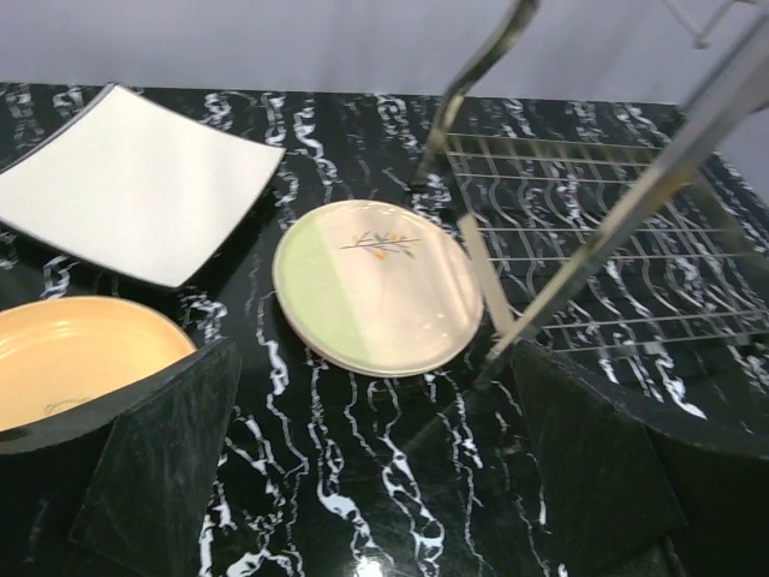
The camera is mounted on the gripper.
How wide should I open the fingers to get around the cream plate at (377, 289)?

I'd put it at 8.3 inches.

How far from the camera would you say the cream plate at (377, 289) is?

Approximately 19.0 inches.

